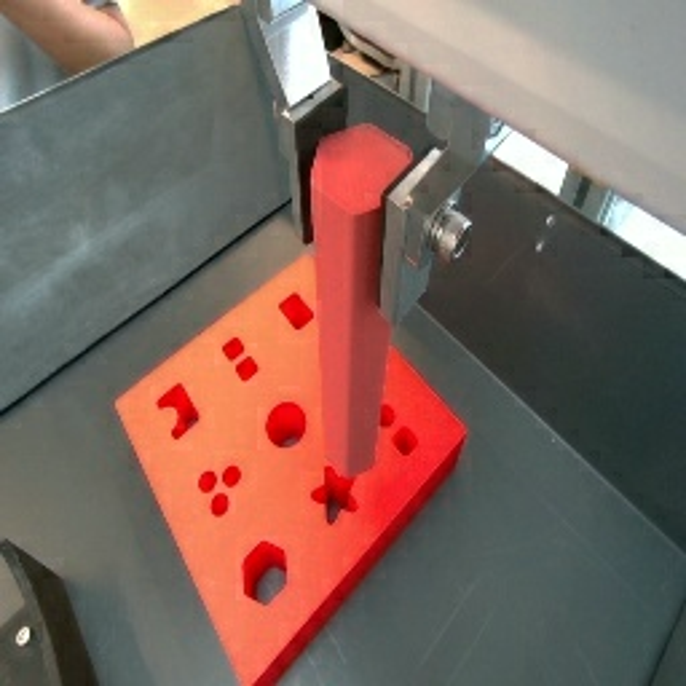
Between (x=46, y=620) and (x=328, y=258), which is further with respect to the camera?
(x=46, y=620)

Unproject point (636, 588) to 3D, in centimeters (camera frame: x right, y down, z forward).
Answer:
(24.8, 15.2, 34.1)

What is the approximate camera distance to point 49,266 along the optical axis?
1.509 ft

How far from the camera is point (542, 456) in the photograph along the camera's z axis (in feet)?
1.310

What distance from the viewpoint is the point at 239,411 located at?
37.7 centimetres

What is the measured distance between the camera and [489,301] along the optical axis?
414mm

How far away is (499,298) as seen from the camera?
1.321ft

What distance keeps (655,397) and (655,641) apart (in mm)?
142

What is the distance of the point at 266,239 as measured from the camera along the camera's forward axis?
55.7 centimetres

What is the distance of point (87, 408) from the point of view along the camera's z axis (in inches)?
17.33

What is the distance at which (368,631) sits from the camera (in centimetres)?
33.3

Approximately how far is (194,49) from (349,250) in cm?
49.8

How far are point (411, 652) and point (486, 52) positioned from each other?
33.7 cm

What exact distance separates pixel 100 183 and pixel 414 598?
472 mm

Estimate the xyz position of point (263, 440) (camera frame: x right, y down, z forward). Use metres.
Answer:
(-0.062, 0.064, 0.361)

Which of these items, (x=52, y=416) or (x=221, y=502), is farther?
(x=52, y=416)

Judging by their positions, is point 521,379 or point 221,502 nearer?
point 221,502

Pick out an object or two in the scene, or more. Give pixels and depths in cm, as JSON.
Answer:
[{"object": "bar", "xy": [349, 322], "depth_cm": 14.4}, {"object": "flat red block", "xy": [188, 451], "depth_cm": 35.8}]
